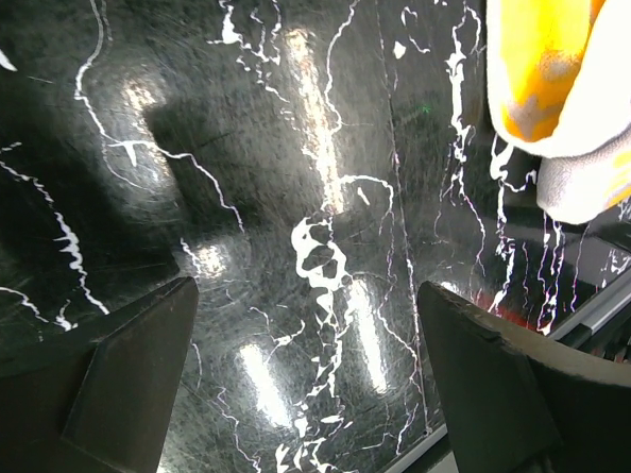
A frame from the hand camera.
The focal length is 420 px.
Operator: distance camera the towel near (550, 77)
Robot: It's roughly 22.4 cm from the lens.
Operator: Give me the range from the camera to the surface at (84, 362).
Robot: It's about 7.7 cm away.
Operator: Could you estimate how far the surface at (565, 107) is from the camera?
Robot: Depth: 21.3 cm.
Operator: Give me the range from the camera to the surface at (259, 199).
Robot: I'd say 16.7 cm.
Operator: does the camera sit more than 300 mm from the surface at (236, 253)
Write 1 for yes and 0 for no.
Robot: 0
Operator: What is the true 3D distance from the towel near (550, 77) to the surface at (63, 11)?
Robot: roughly 22.8 cm
